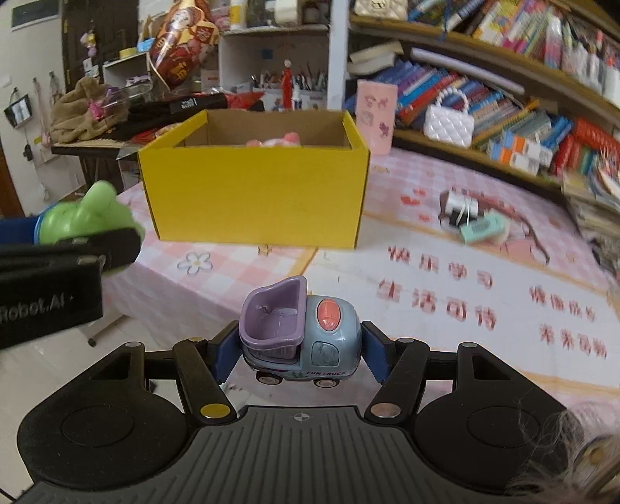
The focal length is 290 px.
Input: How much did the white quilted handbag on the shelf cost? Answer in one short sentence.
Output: I can't tell what the handbag cost from the photo.
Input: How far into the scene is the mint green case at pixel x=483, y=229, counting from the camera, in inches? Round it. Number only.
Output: 13
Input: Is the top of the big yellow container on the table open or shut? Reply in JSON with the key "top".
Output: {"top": "open"}
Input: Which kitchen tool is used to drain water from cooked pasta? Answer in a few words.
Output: A colander
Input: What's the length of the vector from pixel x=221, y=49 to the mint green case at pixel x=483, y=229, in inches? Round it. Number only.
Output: 35
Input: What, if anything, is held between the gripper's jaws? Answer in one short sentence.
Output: The gripper is holding a small toy vehicle in blue-grey and purple.
